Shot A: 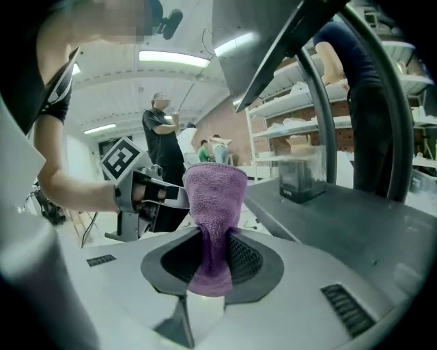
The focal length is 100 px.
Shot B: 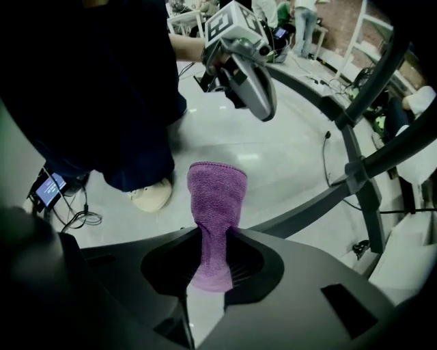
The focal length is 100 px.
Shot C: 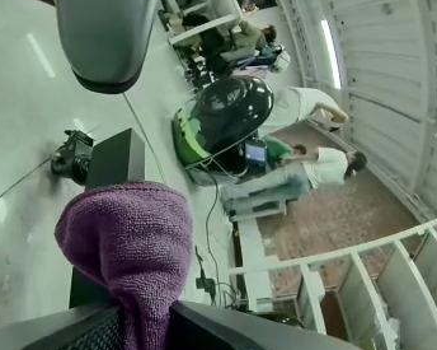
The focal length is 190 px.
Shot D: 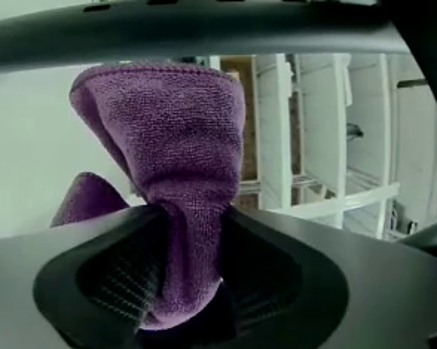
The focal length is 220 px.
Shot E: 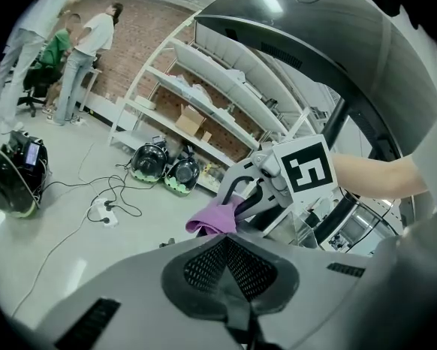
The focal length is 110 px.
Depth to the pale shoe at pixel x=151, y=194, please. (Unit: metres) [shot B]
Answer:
It's roughly 0.24 m from the lens.
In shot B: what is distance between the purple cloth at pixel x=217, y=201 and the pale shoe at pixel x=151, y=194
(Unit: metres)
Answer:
0.22 m or so.
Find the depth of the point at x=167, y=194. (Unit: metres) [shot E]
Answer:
It's 1.17 m away.
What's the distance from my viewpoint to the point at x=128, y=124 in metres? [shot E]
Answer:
The depth is 1.56 m.
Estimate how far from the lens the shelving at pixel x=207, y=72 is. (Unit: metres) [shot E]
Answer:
Around 1.26 m.
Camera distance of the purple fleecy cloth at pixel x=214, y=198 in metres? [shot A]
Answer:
0.10 m, roughly.
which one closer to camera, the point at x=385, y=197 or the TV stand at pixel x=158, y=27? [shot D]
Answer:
The TV stand at pixel x=158, y=27, I think.
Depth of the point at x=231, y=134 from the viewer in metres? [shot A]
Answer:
Estimated at 3.05 m.
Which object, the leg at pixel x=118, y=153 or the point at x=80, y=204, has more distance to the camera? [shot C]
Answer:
It would be the leg at pixel x=118, y=153.
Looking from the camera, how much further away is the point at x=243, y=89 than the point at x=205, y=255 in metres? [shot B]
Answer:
It's 0.03 m deeper.
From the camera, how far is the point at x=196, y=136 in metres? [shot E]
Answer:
It's about 1.40 m away.
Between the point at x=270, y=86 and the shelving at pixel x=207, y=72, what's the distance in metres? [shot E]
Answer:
About 0.94 m.
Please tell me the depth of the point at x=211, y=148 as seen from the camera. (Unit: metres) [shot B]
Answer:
Estimated at 0.32 m.
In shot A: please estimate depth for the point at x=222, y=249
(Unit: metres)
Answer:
Around 0.09 m.
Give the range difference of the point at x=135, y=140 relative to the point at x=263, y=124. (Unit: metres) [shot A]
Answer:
Around 2.02 m, I think.
